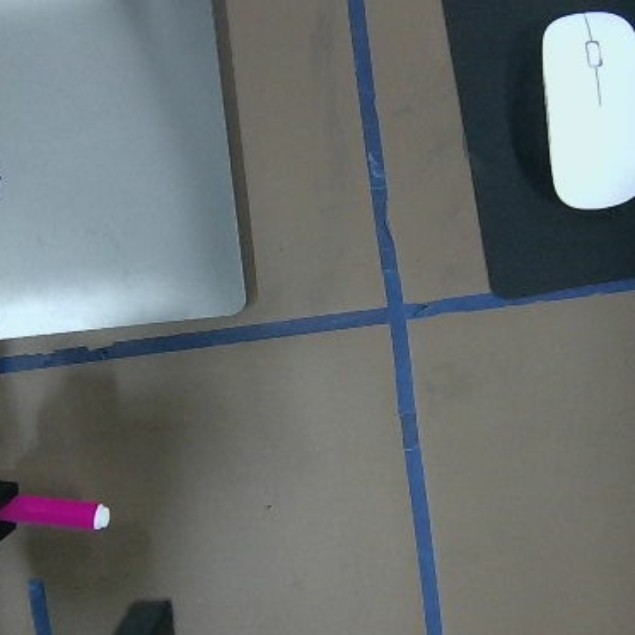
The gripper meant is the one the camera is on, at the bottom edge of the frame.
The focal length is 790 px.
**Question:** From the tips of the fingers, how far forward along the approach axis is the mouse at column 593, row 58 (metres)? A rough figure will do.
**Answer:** The mouse at column 593, row 58 is 0.31 m ahead.

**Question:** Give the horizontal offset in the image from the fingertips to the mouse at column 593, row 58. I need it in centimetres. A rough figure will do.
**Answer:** Something like 12 cm to the right.

